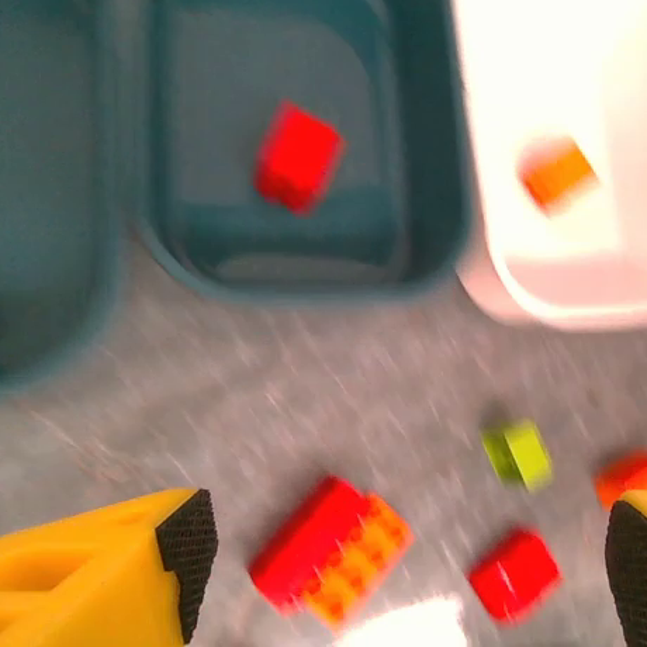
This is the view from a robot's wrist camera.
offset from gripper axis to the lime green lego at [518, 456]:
2.4 in to the right, 5.5 in down
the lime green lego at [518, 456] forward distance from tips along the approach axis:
7.1 in
